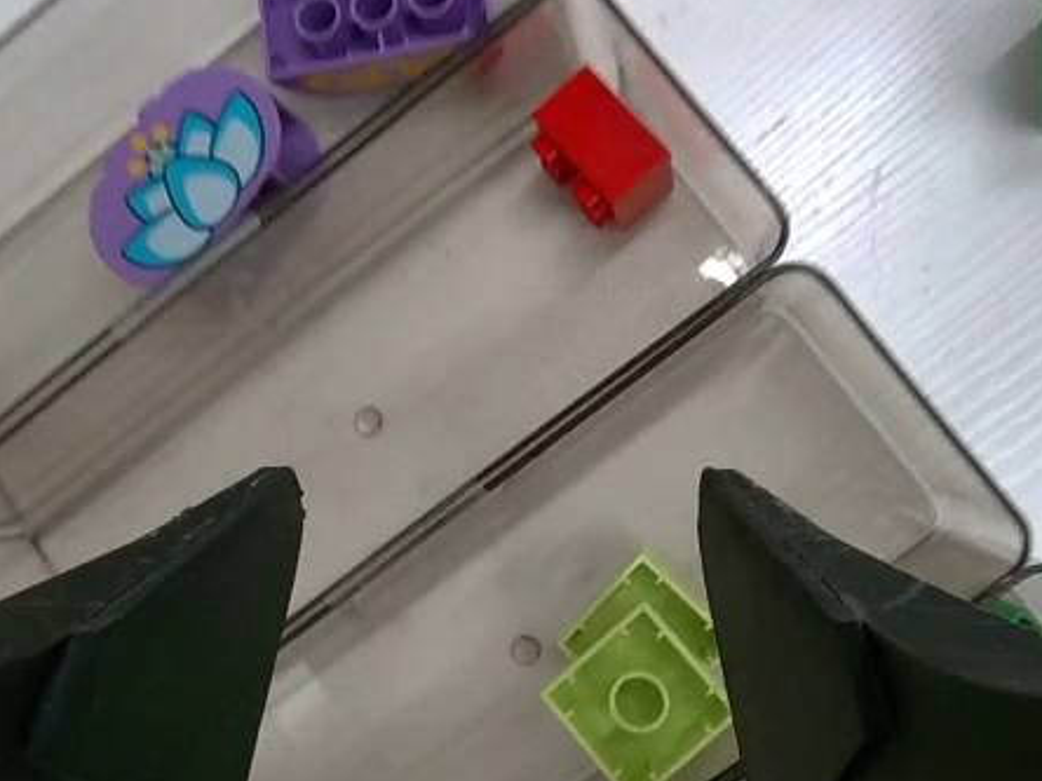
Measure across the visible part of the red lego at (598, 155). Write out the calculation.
Actual size ≈ 2.5 cm
Edge pixels: (566, 187), (637, 119)
Size in pixels = sqrt((637 - 566)^2 + (187 - 119)^2) = 98 px
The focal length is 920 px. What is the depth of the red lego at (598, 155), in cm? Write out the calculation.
Distance = focal length * actual size / size in pixels = 920 * 2.5 / 98 = 23.5 cm
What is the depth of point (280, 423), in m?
0.27
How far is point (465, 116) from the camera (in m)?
0.26
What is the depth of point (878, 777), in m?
0.07
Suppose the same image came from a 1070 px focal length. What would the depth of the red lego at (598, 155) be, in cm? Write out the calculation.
Distance = focal length * actual size / size in pixels = 1070 * 2.5 / 98 = 27.3 cm
